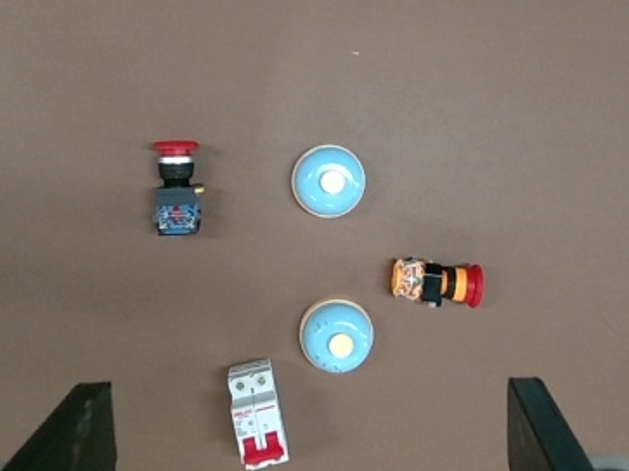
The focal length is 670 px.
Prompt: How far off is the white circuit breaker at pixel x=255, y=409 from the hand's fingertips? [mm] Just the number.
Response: 394

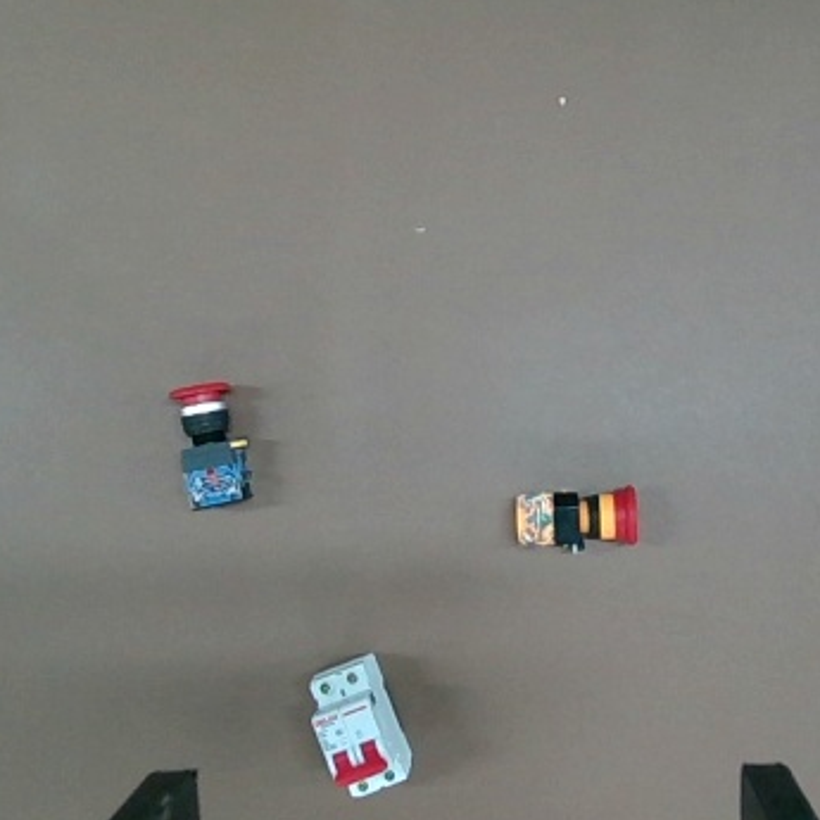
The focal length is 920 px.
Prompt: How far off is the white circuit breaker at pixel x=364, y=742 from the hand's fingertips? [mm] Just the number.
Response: 402

